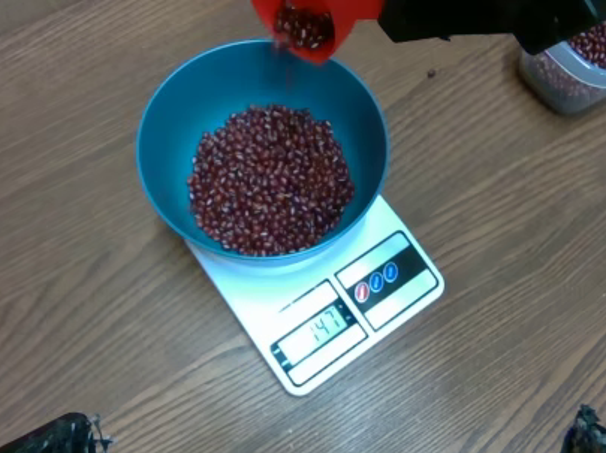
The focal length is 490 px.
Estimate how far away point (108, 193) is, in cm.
41.5
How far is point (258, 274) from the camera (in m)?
0.376
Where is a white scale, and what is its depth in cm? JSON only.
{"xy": [319, 307], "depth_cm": 37.5}
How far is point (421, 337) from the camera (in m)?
0.393
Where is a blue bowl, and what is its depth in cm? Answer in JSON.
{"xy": [246, 74], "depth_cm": 36.6}
